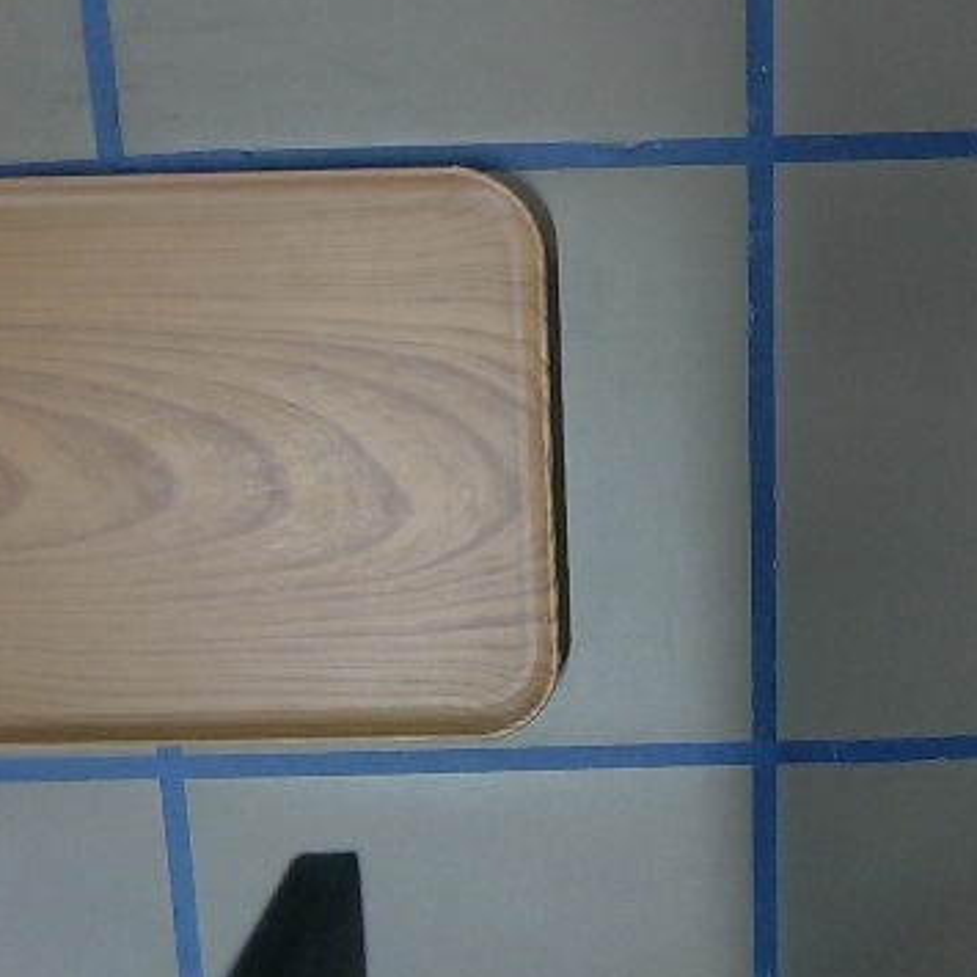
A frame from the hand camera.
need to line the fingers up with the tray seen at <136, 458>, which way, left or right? left
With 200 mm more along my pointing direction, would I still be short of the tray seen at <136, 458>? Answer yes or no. Yes
